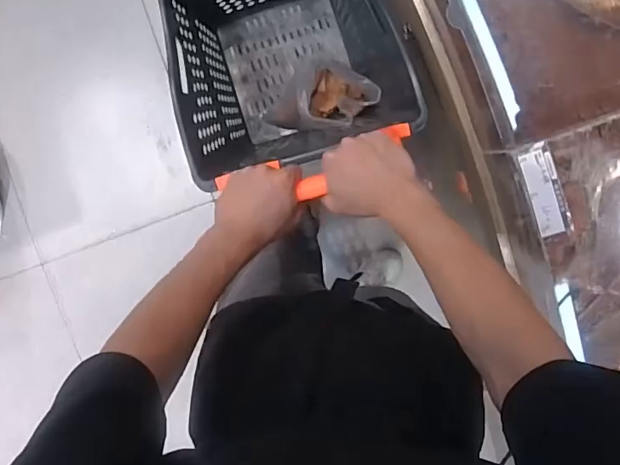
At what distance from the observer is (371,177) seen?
0.551m

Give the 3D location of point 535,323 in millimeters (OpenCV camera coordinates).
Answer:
(183, 75, 396)

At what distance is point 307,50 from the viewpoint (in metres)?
1.282

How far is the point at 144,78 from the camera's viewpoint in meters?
1.393

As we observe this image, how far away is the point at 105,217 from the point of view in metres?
1.433

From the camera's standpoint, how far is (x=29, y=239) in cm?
145.3

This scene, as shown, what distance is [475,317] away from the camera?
16.69 inches

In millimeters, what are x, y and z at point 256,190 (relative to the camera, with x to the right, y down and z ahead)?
(-58, -46, 570)

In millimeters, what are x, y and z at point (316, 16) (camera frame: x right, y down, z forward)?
(24, -553, 1274)

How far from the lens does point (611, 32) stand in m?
0.488

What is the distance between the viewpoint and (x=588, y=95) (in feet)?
1.724

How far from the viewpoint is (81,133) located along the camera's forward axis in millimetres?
1426
